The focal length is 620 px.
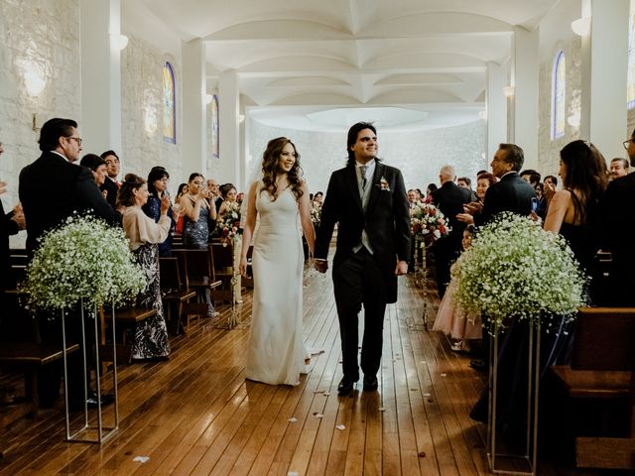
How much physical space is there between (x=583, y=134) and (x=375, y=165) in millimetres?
5956

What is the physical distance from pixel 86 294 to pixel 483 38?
13.6m

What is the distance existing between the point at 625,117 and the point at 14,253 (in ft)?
26.1

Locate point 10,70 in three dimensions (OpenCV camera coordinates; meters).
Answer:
(-3.65, -1.99, 7.39)

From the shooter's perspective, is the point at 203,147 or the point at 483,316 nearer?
the point at 483,316

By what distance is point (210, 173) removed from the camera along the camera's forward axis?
1859 cm

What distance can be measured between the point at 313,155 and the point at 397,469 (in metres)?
26.6

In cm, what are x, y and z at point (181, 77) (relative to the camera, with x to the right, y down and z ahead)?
(-329, -387, 1502)

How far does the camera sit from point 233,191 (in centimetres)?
969

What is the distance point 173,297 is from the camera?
581 cm

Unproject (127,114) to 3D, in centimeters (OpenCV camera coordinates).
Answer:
(-366, -238, 1198)

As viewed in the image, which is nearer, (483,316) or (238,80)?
(483,316)

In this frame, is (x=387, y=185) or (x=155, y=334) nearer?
(x=387, y=185)

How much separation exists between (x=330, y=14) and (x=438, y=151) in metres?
15.6

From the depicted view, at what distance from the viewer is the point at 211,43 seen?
14188mm

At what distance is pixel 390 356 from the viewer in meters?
5.40

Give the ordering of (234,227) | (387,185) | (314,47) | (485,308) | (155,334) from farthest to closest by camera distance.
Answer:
1. (314,47)
2. (234,227)
3. (155,334)
4. (387,185)
5. (485,308)

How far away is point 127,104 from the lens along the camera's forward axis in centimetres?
1194

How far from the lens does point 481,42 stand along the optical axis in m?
15.1

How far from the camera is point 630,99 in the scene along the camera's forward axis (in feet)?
30.9

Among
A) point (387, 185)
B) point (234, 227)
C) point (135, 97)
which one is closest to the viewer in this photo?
point (387, 185)

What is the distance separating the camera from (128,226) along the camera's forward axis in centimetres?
484

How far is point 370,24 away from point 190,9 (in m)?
3.97
